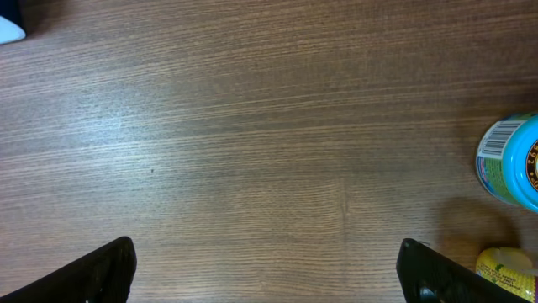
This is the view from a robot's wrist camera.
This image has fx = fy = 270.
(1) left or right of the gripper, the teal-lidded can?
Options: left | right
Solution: right
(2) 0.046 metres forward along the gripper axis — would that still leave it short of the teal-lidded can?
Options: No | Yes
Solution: Yes
